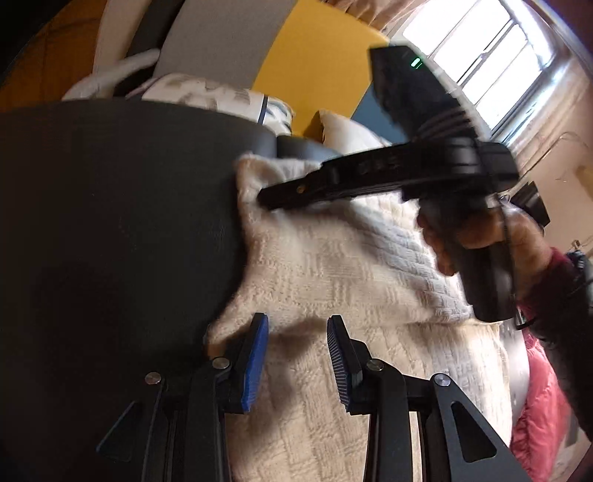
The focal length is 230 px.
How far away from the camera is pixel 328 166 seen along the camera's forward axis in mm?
120

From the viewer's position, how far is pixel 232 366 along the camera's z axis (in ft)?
0.295

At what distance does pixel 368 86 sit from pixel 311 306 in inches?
34.96

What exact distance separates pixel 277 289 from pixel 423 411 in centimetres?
11.9

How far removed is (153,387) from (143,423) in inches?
0.84

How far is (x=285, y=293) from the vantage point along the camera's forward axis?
159 millimetres

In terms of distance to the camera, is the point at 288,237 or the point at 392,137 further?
the point at 392,137

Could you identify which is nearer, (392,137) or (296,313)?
(296,313)

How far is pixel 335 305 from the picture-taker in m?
0.168

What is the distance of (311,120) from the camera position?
2.404ft

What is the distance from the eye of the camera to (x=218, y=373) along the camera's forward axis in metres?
0.081

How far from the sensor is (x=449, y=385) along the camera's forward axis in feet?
0.217

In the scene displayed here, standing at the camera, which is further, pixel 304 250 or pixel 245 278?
pixel 304 250

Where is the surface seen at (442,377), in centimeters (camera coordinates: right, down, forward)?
(6.3, 5.0, 7.3)

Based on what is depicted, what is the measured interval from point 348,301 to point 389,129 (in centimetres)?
90.9

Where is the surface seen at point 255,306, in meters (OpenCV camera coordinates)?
(-0.027, 0.030, 0.145)

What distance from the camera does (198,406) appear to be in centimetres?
6.1

